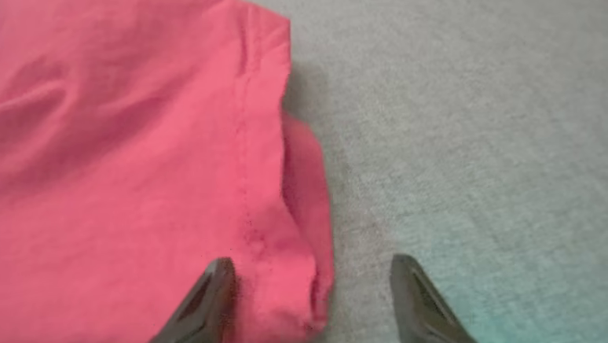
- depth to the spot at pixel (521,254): 10.0 cm
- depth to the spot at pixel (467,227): 10.7 cm
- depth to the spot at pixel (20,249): 11.2 cm
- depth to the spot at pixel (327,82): 16.7 cm
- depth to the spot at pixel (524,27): 18.5 cm
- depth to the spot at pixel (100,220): 11.8 cm
